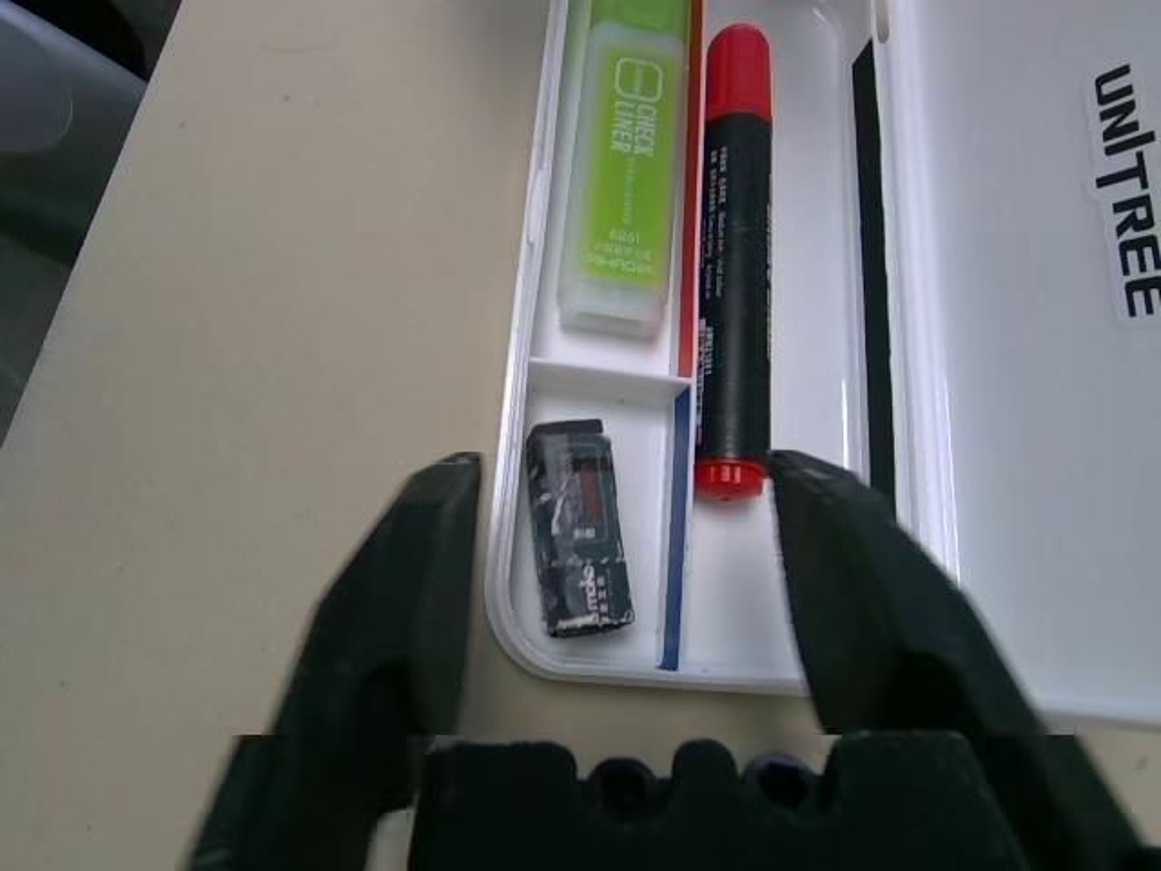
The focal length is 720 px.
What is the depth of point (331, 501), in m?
0.150
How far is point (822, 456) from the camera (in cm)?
16.7
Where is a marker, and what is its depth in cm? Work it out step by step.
Location: (735, 164)
Endpoints: (700, 261), (769, 263)
Size in pixels = sqrt((769 - 700)^2 + (263 - 261)^2) = 69 px
Real size: about 1.6 cm
Depth = focal length * real size / size in pixels = 720 * 1.6 / 69 = 16.7 cm
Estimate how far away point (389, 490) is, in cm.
15.2
